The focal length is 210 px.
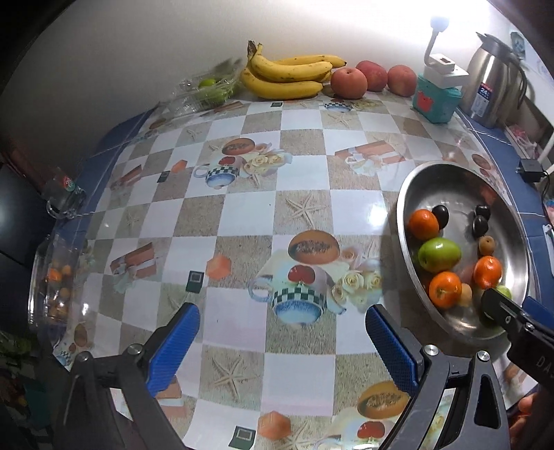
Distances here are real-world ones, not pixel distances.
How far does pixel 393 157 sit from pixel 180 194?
12.33 inches

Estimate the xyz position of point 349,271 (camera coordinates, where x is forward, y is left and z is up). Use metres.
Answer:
(0.204, -0.069, -0.028)

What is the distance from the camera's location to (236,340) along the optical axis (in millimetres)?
190

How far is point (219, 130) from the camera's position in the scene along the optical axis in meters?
0.329

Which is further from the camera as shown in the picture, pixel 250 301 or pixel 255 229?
pixel 255 229

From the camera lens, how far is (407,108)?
1.017 feet

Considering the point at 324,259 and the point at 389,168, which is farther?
the point at 389,168

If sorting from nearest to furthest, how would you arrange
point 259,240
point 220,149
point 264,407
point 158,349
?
point 158,349
point 264,407
point 259,240
point 220,149

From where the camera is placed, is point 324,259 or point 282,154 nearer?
point 324,259

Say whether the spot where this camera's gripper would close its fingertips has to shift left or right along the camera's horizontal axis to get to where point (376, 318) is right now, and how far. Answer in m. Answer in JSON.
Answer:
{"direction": "right", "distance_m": 0.048}

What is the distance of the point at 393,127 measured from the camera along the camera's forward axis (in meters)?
0.284

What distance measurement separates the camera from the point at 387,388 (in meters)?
0.147

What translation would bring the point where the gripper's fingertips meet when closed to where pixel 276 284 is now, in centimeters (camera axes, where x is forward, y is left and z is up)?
(7.8, 0.4, -0.6)

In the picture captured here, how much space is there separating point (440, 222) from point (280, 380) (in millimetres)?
240

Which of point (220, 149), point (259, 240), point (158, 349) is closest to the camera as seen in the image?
point (158, 349)

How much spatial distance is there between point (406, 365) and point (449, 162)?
283mm

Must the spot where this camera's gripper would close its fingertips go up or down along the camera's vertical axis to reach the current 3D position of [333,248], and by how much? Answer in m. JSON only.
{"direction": "up", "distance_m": 0.029}

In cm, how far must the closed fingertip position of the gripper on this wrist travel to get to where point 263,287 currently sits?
8.0

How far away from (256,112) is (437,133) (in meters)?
0.342

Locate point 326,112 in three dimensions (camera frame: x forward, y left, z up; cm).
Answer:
(31.3, -7.9, 22.7)

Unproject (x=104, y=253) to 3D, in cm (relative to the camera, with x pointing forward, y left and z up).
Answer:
(26.1, 29.0, -1.6)

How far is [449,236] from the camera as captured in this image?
0.201 m

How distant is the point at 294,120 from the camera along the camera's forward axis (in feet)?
1.020

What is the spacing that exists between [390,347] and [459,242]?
216 millimetres

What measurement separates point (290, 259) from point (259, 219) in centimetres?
6.2

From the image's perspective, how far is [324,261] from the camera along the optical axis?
0.699 ft

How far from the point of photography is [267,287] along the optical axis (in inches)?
8.19
